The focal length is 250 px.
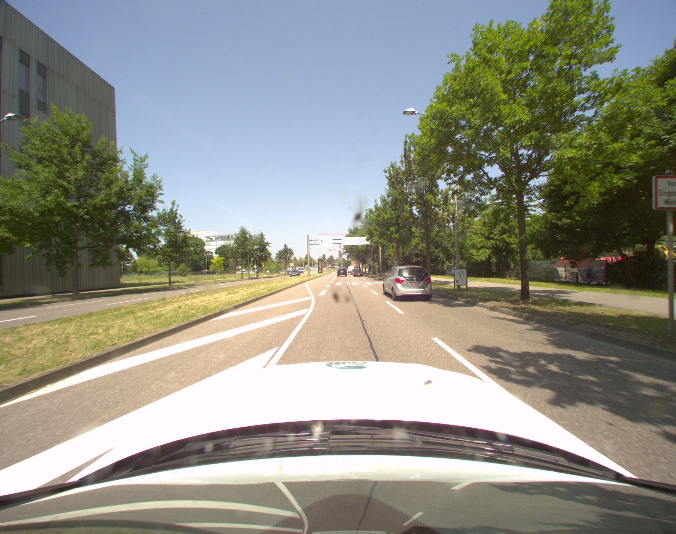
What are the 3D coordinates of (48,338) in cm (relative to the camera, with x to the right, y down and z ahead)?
(-614, 150, 528)

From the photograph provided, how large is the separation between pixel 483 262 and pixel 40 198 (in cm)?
3997

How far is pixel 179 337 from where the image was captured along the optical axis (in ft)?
18.9

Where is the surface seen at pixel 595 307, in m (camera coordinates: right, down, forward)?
(7.60, 1.26, 7.62)

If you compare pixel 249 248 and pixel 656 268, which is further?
pixel 249 248

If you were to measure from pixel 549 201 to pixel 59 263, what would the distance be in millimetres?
38007

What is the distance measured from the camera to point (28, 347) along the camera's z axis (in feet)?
15.1

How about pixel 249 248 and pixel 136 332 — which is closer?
pixel 136 332

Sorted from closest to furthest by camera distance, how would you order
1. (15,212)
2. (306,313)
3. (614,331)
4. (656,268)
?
(614,331) < (306,313) < (15,212) < (656,268)

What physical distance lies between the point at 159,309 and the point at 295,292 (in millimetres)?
8417

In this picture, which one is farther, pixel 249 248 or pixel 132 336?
pixel 249 248

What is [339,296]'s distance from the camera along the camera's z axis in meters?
13.9

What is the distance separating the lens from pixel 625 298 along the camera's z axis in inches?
346

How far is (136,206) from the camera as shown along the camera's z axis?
20.7 m

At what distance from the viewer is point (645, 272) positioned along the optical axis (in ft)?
53.8

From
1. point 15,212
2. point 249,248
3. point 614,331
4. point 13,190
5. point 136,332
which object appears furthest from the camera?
point 249,248

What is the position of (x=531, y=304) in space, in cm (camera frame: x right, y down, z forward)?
(627, 127, 840)

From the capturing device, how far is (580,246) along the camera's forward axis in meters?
15.9

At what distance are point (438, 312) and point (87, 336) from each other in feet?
29.9

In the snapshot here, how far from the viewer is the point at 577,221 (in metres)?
15.6

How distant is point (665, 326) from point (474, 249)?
90.6ft

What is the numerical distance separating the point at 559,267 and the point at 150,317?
2984cm

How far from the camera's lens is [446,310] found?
8.75 meters
